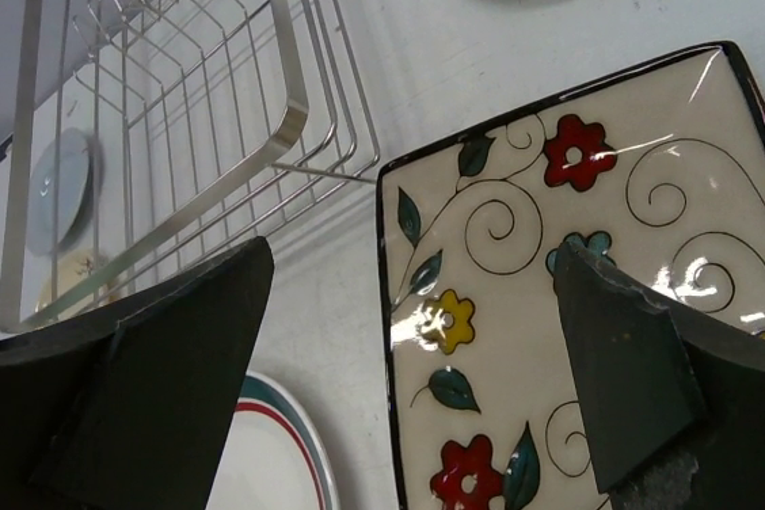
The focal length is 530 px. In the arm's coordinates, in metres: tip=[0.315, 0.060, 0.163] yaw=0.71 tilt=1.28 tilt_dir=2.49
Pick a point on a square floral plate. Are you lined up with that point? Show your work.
Square floral plate: pixel (653, 163)
Where the gripper would land if it went straight down: (589, 308)
Error right in the picture ≈ 0.041 m
Error up in the picture ≈ 0.065 m
Picture right, in the arm's axes = (cos(yaw), sin(yaw)) = (cos(0.71), sin(0.71)) = (0.758, 0.652)
Picture up, in the arm's axes = (-sin(yaw), cos(yaw)) = (-0.652, 0.758)
Move = error right · picture right + error up · picture up = 0.041 · (0.758, 0.652) + 0.065 · (-0.652, 0.758) = (-0.011, 0.076) m
New position = tip + move = (0.315, 0.060) + (-0.011, 0.076) = (0.304, 0.136) m
Distance to move = √((-0.011)² + 0.076²) = 0.077 m
Lined up (within 0.02 m)? 0.077 ≥ 0.02, so no
